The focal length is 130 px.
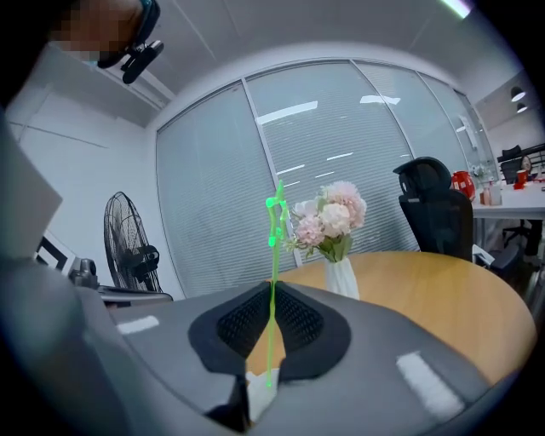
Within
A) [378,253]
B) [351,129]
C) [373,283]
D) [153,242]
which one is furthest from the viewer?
[153,242]

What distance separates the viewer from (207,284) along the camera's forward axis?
93.4 centimetres

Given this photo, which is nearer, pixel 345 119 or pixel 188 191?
pixel 345 119

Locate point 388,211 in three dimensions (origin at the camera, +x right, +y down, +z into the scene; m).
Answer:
(0.789, -0.040, 0.704)

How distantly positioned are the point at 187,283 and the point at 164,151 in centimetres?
131.2

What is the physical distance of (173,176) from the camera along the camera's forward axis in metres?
0.977

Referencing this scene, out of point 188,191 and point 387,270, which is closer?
point 387,270

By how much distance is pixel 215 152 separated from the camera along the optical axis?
90.1 centimetres

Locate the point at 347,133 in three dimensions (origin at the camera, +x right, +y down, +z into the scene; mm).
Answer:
(528, -592, 737)

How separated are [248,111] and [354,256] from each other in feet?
4.182

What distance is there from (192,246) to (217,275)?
1.040ft

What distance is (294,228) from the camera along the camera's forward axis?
0.808 meters

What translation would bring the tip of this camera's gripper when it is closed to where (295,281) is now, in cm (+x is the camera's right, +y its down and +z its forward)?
(12.0, 26.7, 49.7)

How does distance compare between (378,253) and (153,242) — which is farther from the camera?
(153,242)

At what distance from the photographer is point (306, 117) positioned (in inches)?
30.70

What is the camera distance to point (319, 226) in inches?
6.24

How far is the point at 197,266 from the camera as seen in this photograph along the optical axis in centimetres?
94.4

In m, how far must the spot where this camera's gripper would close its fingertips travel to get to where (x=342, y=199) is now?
0.152

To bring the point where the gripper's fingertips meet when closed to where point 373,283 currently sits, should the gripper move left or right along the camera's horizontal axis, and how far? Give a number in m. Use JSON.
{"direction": "right", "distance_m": 0.384}

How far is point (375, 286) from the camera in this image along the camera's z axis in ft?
1.169

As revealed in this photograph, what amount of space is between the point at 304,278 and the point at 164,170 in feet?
4.847

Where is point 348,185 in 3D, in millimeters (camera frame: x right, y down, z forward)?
(121, -51, 185)

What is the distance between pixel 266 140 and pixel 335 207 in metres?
0.866

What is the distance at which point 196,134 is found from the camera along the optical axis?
3.068ft

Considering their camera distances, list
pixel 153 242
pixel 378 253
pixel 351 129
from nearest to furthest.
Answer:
pixel 378 253 → pixel 351 129 → pixel 153 242

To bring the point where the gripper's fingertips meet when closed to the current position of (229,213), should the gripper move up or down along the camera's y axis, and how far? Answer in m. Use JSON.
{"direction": "up", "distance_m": 0.083}

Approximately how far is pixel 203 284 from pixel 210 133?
1.275 m
